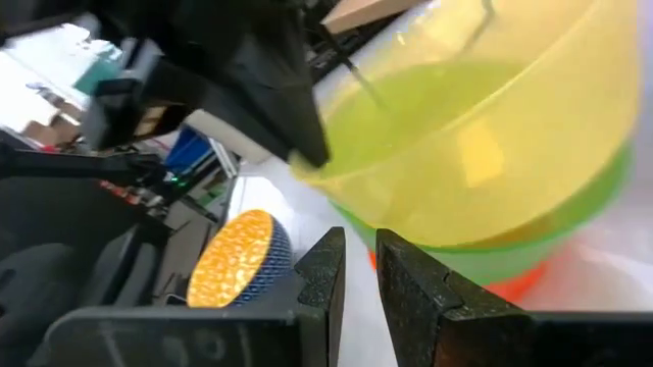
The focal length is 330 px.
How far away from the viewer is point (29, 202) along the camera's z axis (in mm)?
1766

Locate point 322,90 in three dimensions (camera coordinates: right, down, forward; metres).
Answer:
(-0.024, -0.182, 0.629)

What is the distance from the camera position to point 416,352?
0.070 m

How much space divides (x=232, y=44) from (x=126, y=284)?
152.1 cm

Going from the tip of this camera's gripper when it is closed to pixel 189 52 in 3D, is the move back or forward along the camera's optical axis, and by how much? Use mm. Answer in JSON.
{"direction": "forward", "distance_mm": 26}

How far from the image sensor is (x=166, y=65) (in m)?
0.129

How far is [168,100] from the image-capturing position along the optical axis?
0.141 meters

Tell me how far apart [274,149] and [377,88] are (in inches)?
3.19

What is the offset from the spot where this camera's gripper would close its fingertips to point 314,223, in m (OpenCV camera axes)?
(-0.034, 0.022, 0.271)

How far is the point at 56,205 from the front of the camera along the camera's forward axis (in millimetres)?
1899

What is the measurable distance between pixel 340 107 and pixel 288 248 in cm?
18.2

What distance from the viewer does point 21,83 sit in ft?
8.985

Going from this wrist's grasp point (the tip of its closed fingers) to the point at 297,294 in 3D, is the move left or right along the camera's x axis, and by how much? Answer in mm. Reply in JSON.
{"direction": "left", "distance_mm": 18}

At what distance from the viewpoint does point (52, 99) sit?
285.1 cm

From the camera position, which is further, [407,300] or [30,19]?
[30,19]

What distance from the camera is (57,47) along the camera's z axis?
2651 millimetres

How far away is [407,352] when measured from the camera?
75mm

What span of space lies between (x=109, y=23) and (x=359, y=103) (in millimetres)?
118

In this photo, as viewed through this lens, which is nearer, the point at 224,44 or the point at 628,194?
the point at 224,44

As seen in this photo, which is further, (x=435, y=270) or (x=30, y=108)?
(x=30, y=108)

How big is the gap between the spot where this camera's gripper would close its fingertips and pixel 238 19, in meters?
0.093

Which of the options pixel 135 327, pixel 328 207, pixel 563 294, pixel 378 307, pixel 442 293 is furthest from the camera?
pixel 328 207

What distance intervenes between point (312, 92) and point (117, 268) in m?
1.519

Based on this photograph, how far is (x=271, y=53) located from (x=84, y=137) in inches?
4.30

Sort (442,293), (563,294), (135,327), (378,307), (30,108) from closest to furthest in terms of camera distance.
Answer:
(135,327) → (442,293) → (563,294) → (378,307) → (30,108)

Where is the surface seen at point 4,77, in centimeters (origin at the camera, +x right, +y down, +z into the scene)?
(-266.4, -88.6, 269.3)

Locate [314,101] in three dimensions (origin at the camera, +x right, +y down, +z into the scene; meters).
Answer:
(-0.009, -0.037, 0.146)
